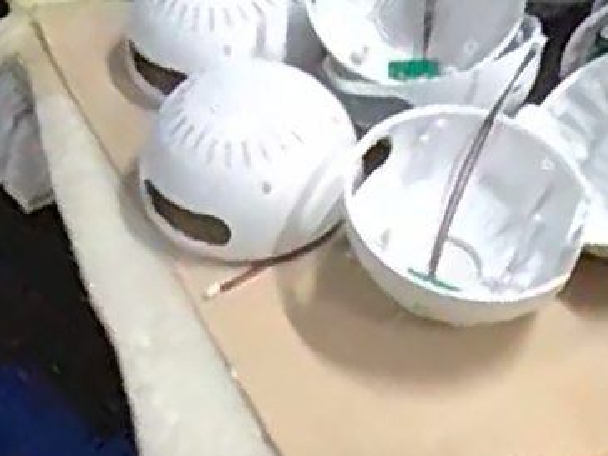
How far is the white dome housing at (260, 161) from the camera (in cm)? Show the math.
Edges: (138, 161), (350, 161)
Real span ≈ 10.9 cm
Span in the image = 350 - 138 = 212 px
Focal length ≈ 1150 px
Distance from the camera = focal length × real span / span in the image = 1150 × 10.9 / 212 = 59.1 cm
